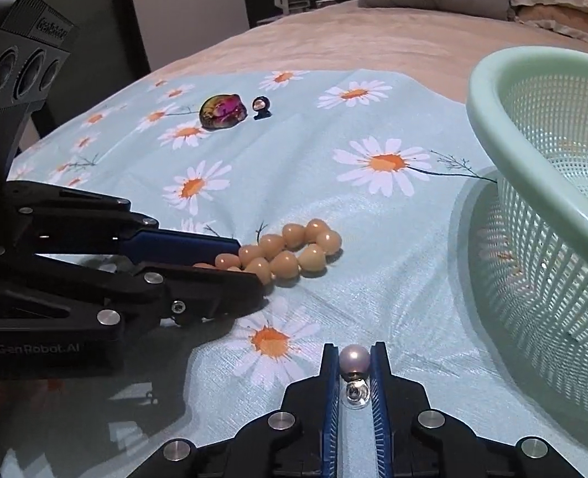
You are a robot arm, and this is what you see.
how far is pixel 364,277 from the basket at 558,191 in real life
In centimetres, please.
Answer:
about 9.1 cm
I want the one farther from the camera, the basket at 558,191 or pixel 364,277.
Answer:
pixel 364,277
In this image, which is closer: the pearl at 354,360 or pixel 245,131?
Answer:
the pearl at 354,360
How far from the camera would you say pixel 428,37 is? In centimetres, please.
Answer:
about 48.4 cm
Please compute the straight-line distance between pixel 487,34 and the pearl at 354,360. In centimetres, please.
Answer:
about 76.1 cm
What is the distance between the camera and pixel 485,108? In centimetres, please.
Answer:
about 9.5 cm
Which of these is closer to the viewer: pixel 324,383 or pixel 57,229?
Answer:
pixel 324,383
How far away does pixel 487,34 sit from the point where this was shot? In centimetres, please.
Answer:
about 54.9 cm
